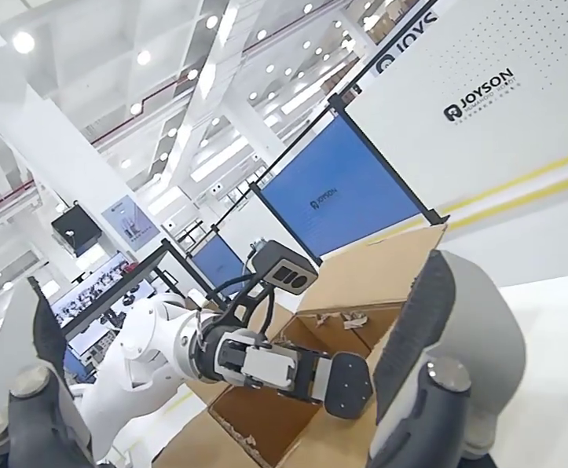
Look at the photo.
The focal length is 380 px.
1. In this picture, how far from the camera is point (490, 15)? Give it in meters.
1.91 metres
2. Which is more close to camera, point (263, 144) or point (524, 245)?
Point (524, 245)
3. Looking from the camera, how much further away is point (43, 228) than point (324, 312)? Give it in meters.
5.32 metres
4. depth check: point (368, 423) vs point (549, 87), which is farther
Point (549, 87)
